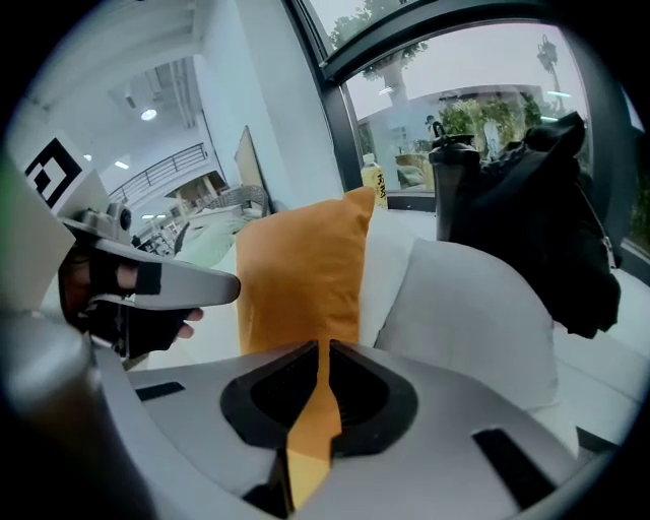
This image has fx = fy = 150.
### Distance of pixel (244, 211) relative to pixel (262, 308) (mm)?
741

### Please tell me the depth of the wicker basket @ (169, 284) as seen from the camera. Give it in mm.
wicker basket not found

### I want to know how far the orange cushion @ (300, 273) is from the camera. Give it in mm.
123

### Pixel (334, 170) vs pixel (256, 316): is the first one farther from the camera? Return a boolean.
true

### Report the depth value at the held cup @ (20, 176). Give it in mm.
not in this picture

